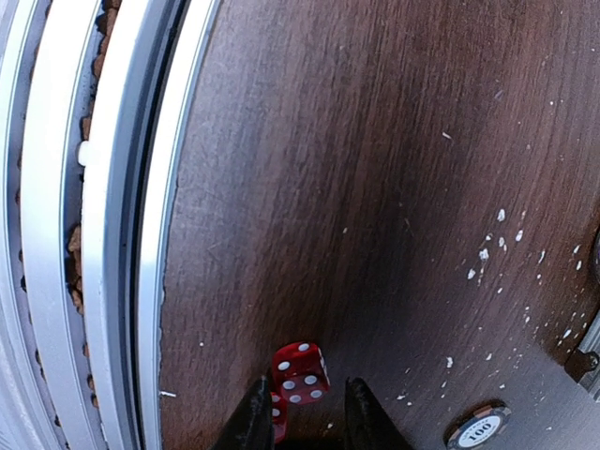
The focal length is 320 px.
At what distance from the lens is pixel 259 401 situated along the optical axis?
0.077 m

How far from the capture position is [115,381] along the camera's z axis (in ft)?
0.345

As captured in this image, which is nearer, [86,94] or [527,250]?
[86,94]

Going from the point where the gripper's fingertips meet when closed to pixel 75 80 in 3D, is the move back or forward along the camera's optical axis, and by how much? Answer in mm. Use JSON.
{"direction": "back", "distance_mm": 18}

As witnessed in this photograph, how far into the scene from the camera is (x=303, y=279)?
0.318 ft

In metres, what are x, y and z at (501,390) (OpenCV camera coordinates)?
(0.098, 0.084, 0.122)

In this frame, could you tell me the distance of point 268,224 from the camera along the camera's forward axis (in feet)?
0.300

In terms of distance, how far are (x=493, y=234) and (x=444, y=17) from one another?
7.4 cm

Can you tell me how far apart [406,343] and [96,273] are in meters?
0.112

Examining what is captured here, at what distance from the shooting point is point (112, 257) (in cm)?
9.2

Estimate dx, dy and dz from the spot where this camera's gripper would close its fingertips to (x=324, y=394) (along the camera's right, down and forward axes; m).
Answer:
(0.006, 0.012, 0.019)

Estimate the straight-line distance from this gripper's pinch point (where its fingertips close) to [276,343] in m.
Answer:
0.021

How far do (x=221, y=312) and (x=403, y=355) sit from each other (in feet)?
0.224

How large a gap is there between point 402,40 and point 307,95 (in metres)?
0.033

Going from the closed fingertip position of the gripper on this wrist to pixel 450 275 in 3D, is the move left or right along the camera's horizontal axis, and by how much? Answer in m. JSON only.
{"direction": "right", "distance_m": 0.048}

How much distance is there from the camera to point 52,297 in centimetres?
9.2

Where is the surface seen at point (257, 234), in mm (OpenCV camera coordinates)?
(-14, 4, 92)

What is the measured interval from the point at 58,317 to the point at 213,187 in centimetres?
8.5

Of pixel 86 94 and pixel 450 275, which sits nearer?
pixel 86 94

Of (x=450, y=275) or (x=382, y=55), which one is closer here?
(x=382, y=55)

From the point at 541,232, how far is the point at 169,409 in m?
0.167

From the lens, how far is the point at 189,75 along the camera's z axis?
0.078m

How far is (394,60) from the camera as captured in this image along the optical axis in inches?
3.18

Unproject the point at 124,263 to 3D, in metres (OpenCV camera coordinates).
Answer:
(-0.061, 0.014, 0.096)

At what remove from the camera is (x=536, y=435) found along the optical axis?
0.476 feet
